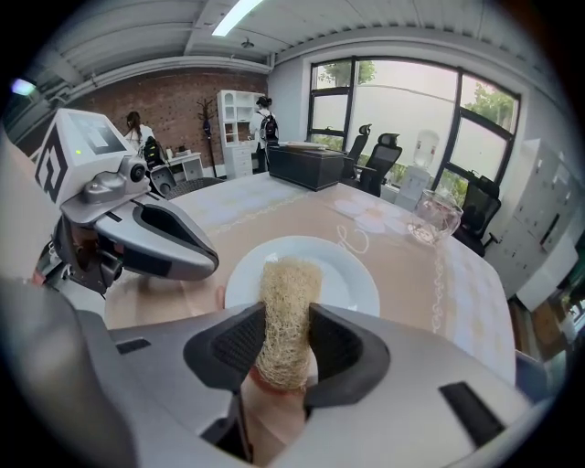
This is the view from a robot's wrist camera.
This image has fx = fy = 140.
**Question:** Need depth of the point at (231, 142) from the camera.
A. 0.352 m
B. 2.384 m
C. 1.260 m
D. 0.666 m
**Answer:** B

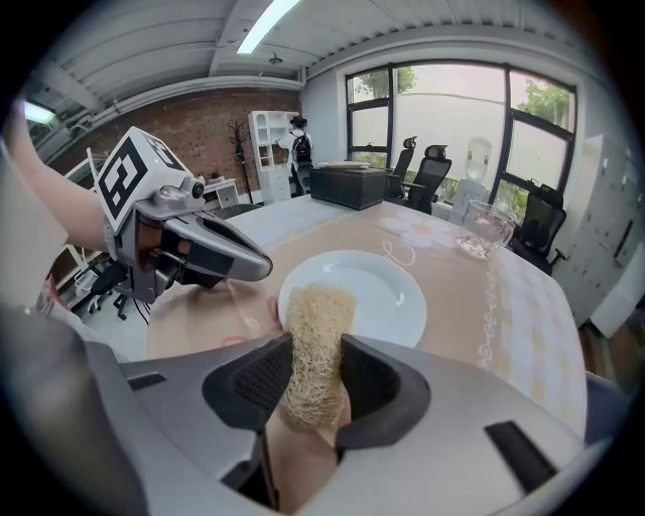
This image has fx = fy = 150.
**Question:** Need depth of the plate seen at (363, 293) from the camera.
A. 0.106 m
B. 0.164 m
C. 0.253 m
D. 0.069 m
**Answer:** B

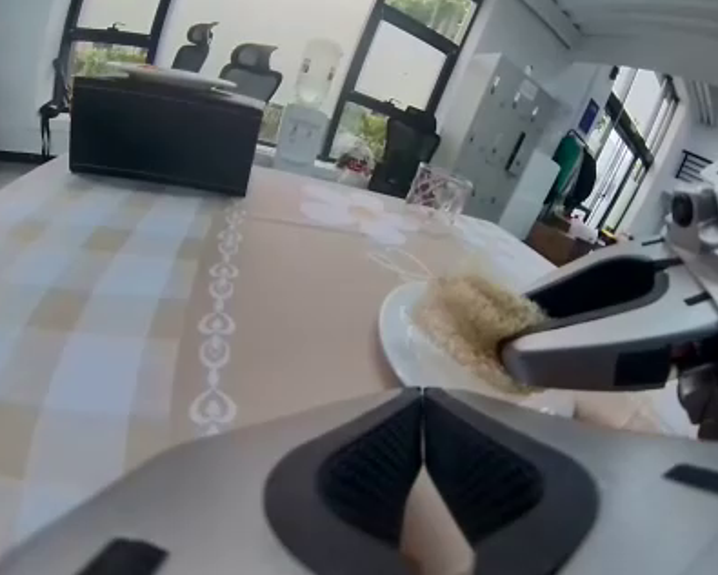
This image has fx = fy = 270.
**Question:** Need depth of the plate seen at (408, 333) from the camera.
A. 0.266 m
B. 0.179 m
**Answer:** B

